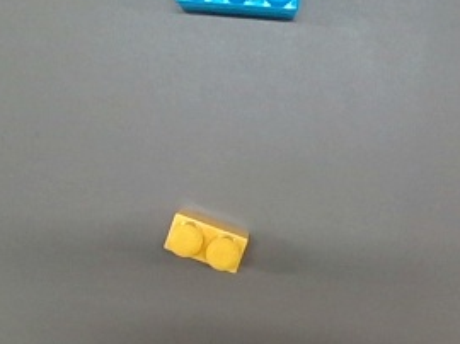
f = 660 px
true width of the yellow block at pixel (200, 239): 35 mm.
